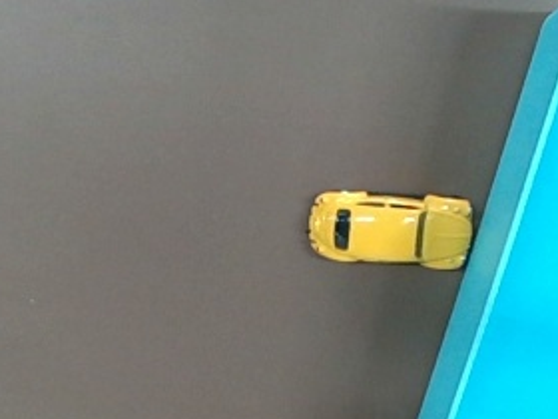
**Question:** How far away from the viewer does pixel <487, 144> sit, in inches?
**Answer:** 20.6 in

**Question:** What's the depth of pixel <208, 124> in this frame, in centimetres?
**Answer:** 52.4 cm

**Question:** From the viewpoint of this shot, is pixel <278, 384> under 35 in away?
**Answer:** Yes

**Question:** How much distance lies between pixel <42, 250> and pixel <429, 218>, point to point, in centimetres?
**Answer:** 26.5 cm

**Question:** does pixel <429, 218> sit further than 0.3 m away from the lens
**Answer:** Yes

